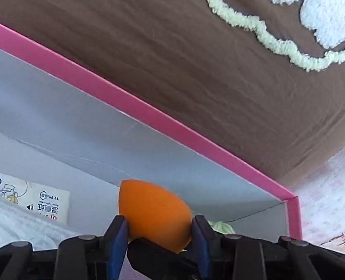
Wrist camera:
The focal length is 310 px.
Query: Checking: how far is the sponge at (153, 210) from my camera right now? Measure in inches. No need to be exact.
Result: Close to 6 inches.
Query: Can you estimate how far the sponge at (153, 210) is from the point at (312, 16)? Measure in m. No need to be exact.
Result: Estimated: 0.16 metres.
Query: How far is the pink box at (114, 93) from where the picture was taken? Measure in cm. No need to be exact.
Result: That's 18 centimetres.
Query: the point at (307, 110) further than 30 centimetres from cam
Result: No.
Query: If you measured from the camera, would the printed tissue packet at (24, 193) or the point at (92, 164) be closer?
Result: That's the printed tissue packet at (24, 193).
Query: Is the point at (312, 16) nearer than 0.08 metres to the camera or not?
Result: No.
